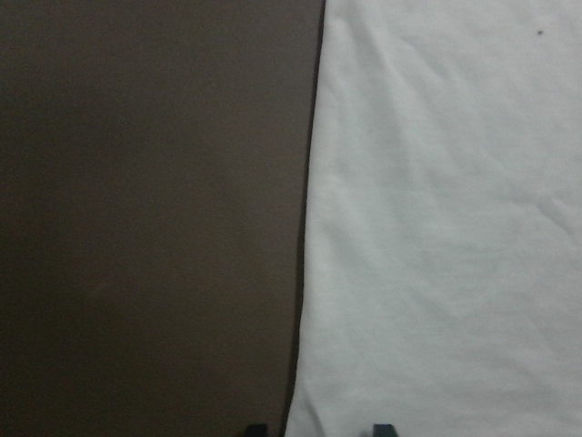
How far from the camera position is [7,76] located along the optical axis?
0.160 m

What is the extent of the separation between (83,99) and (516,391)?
202 millimetres

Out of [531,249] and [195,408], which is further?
[531,249]

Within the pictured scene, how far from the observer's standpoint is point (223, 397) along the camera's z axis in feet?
0.500

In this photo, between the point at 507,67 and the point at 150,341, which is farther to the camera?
the point at 507,67

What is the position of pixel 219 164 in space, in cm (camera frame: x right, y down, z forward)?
(-2.8, -2.2, 16.4)

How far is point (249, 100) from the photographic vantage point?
169 millimetres

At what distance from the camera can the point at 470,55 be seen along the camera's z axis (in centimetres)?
18.2

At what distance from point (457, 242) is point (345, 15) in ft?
0.345

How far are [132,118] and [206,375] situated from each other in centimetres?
10.0

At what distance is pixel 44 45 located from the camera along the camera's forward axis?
163 millimetres

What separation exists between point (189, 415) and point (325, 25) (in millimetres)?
161

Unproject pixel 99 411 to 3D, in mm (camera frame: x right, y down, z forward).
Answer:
(-67, 66, 147)

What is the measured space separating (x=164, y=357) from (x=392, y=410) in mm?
86

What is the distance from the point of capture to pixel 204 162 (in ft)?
0.537

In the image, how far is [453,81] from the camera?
18.0 cm

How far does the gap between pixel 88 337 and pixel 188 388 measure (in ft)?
0.131

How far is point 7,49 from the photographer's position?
161 millimetres

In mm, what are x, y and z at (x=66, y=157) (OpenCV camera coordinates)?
(-84, -24, 158)

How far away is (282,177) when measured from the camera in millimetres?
166
